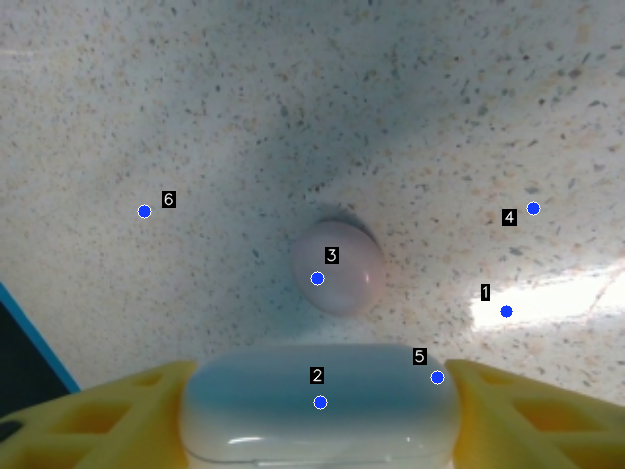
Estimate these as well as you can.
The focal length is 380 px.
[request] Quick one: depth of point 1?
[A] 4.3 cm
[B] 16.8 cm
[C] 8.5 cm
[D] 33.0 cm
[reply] [B] 16.8 cm
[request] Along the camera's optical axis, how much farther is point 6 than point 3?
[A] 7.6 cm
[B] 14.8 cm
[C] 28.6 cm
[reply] [A] 7.6 cm
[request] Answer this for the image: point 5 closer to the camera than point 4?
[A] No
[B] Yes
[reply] [B] Yes
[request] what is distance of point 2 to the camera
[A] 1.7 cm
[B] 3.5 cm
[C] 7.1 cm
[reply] [C] 7.1 cm
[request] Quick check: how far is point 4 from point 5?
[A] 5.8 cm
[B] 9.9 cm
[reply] [B] 9.9 cm
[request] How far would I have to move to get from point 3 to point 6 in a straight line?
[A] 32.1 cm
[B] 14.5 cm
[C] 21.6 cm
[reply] [B] 14.5 cm
